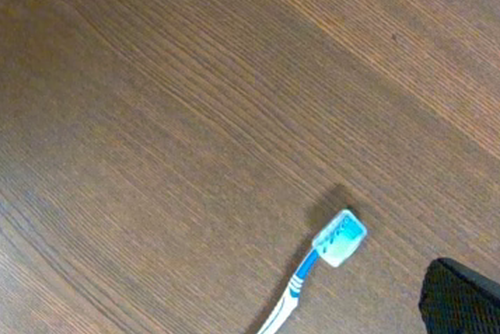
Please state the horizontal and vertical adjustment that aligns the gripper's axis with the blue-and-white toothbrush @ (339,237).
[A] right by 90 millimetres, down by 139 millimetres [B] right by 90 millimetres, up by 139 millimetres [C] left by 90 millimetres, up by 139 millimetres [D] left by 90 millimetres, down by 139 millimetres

A

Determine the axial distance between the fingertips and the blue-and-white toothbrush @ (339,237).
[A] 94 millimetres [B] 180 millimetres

B

